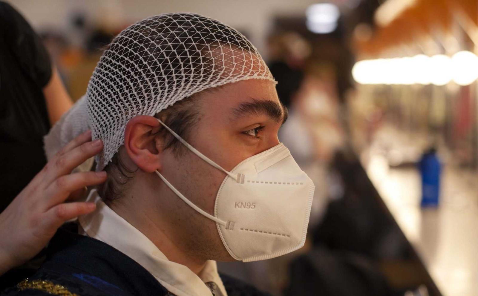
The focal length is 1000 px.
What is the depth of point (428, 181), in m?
1.745
